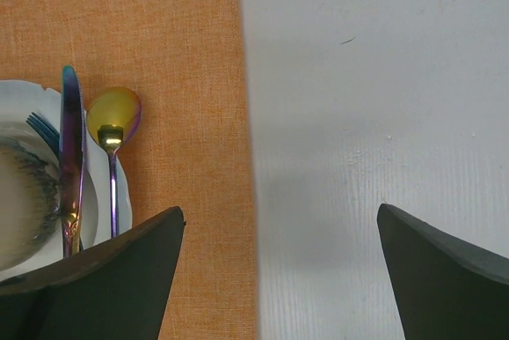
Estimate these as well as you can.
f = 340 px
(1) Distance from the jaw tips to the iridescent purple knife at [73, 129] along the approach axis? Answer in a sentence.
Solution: That'd be 4.2 inches.
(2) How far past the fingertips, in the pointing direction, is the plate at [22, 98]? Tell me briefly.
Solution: 5.2 inches along the approach axis.
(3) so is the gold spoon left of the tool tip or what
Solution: yes
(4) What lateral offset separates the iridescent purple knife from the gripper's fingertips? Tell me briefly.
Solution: Best guess: 6.1 inches left.
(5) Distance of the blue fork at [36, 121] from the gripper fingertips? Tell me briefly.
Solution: Close to 9.1 inches.
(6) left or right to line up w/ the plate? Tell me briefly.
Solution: Left for the plate.
